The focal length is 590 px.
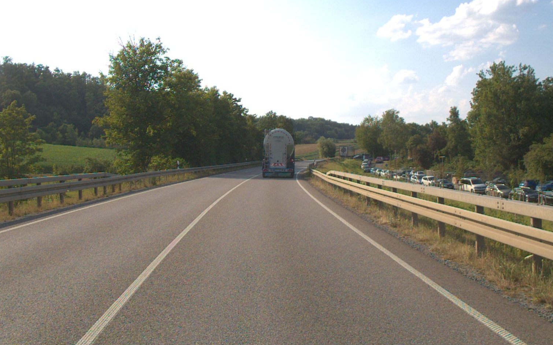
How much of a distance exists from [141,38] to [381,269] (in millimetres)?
52646

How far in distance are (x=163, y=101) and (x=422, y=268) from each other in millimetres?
47378

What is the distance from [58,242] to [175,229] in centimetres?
258

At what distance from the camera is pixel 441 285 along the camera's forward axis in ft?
23.6

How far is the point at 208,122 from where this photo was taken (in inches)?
2570

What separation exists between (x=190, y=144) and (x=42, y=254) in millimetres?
55817

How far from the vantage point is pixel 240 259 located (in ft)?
28.6

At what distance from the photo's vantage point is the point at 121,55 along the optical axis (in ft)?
184

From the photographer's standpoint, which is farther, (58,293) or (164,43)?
(164,43)

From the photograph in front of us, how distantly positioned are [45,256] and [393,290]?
16.5ft

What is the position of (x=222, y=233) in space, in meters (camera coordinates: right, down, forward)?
(-1.06, 1.15, 11.58)

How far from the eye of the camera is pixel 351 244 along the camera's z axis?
10.5 meters

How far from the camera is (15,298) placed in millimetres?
6128

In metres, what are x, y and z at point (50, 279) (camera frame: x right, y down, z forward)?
(-2.70, 1.22, 7.00)

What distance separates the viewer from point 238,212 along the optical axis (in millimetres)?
16147

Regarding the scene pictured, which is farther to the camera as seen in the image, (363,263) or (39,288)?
(363,263)

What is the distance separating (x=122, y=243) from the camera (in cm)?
1008

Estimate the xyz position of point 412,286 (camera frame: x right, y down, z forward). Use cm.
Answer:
(161, 129, 707)

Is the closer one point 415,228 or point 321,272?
point 321,272

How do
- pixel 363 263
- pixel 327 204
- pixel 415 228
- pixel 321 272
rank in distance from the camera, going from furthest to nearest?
pixel 327 204
pixel 415 228
pixel 363 263
pixel 321 272

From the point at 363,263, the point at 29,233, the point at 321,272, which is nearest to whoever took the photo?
the point at 321,272

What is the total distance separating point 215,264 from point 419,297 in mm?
2966

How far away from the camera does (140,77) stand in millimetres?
54513
